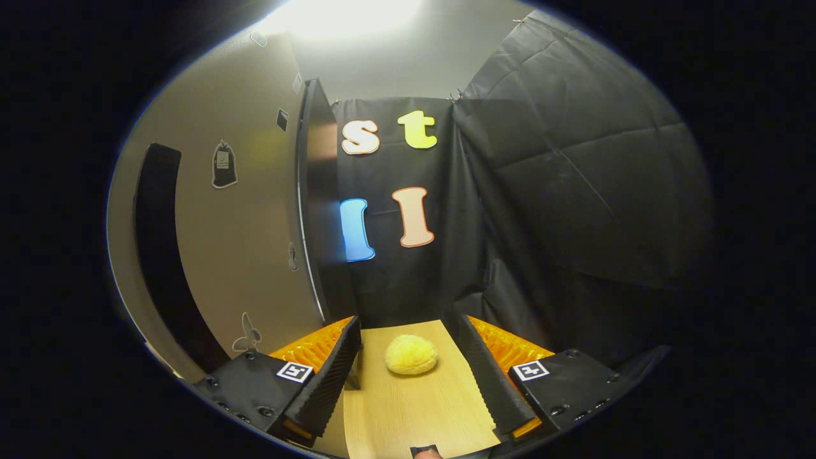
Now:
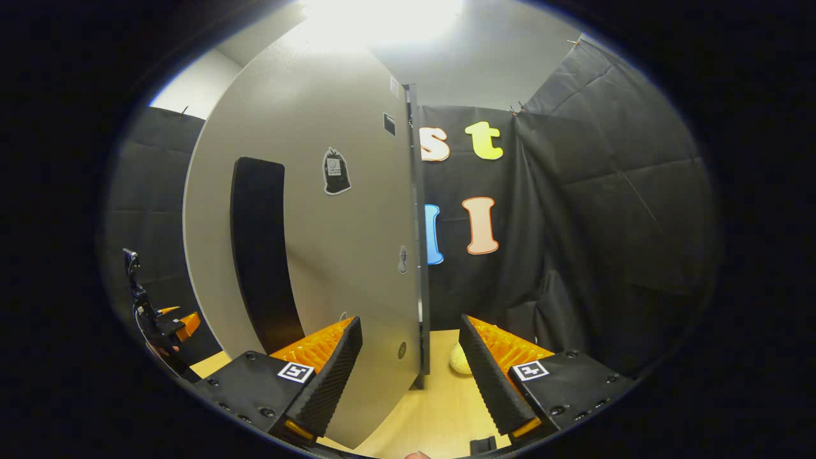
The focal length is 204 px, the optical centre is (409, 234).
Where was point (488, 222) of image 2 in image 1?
[420, 213]
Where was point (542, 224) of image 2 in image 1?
[481, 211]
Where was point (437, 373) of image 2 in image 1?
[372, 373]
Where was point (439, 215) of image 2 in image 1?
[367, 208]
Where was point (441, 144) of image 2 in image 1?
[371, 136]
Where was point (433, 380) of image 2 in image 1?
[369, 380]
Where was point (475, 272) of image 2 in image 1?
[412, 265]
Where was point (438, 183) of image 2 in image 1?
[367, 176]
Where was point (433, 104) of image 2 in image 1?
[366, 97]
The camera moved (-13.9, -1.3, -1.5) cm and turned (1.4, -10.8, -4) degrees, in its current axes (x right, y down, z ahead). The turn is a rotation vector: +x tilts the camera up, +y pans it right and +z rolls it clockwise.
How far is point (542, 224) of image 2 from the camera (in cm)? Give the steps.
Same point in image 1: (481, 211)
Lens distortion: too large to triangulate
Estimated depth ≈ 81.2 cm
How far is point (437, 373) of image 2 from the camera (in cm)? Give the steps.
Same point in image 1: (372, 373)
Lens distortion: too large to triangulate
Estimated depth ≈ 48.9 cm
